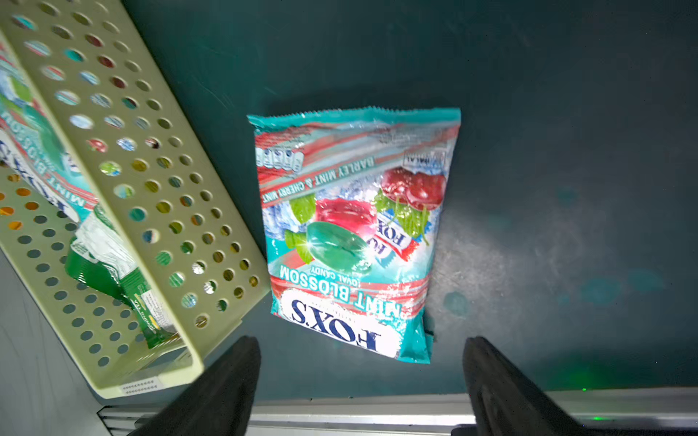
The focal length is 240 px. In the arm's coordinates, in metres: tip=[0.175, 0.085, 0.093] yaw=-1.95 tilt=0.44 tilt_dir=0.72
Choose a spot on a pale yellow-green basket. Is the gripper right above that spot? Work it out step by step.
Pale yellow-green basket: at (192, 235)
Spot straight below the gripper: (395, 278)
Error right in the image ≈ -0.136 m
Error up in the image ≈ 0.015 m
Image right, in the arm's axes = (cos(yaw), sin(yaw)) = (cos(-1.95), sin(-1.95)) = (-0.370, -0.929)
Image up, in the arm's axes = (-sin(yaw), cos(yaw)) = (0.929, -0.370)
Move = error right * image right + error up * image up = -0.136 * (-0.370, -0.929) + 0.015 * (0.929, -0.370) = (0.064, 0.121) m
Target = tip + move = (0.175, 0.085) + (0.064, 0.121) = (0.239, 0.206) m
Length of the move = sqrt(0.064^2 + 0.121^2) = 0.137 m
Lined up (within 0.02 m)? 0.137 >= 0.02, so no
